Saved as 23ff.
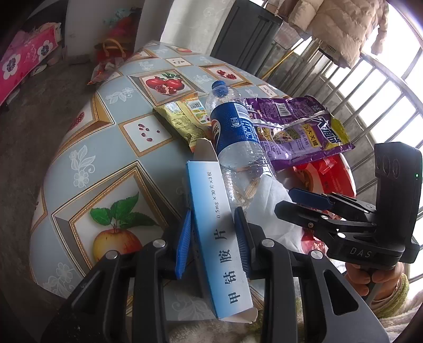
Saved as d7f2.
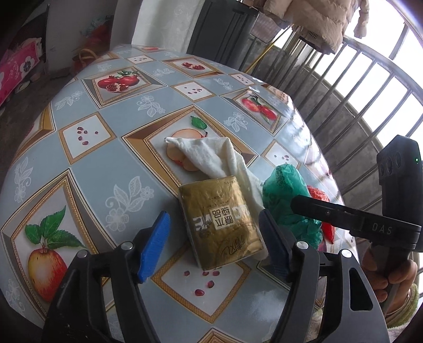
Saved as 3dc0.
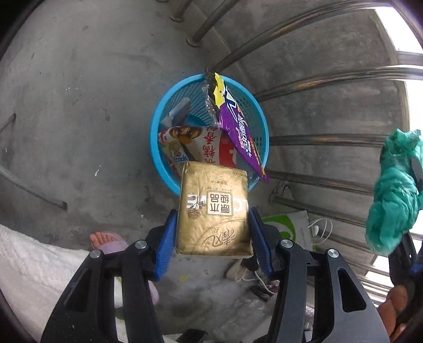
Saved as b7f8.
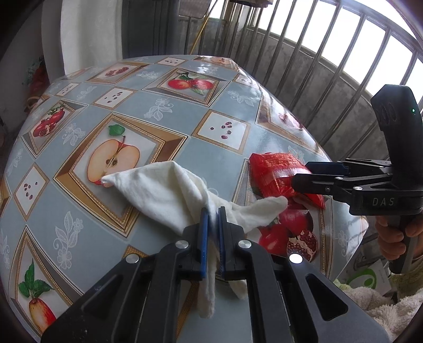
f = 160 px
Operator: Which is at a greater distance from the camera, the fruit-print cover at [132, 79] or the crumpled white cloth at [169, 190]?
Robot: the fruit-print cover
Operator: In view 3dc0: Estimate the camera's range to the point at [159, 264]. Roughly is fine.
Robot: 7 cm
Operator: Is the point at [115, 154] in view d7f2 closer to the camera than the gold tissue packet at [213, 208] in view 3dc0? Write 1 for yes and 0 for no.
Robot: 0
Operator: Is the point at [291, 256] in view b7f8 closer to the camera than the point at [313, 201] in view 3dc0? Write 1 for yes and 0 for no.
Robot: 1
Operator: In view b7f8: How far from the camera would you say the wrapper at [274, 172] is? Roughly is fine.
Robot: 16 cm
